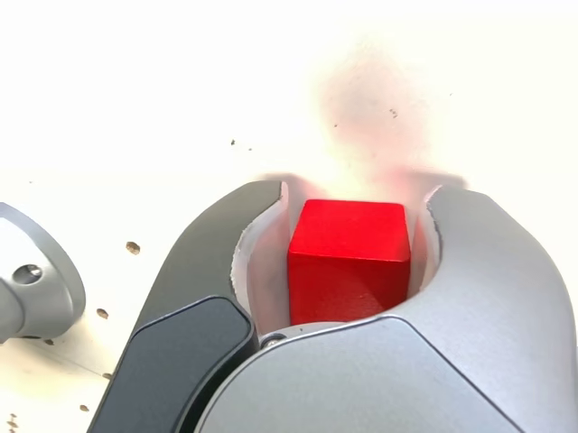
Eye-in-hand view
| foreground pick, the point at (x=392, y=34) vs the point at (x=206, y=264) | the point at (x=206, y=264) |
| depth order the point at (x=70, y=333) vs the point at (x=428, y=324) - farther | the point at (x=70, y=333) |
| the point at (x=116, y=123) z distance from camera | 155 mm |
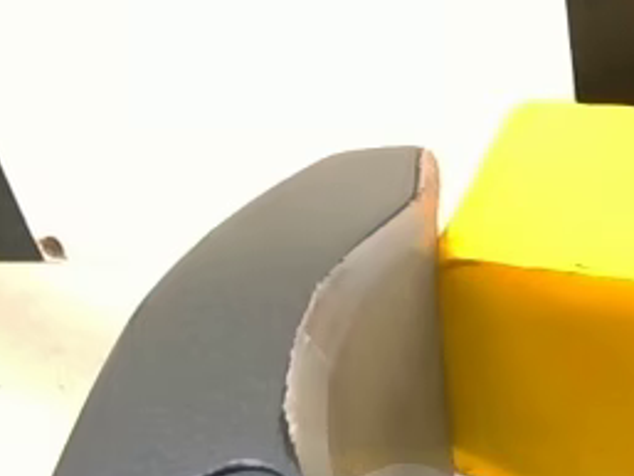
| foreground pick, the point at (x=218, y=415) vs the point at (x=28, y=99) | the point at (x=218, y=415) |
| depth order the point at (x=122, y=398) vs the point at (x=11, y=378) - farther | the point at (x=11, y=378) |
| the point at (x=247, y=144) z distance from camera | 260 mm |
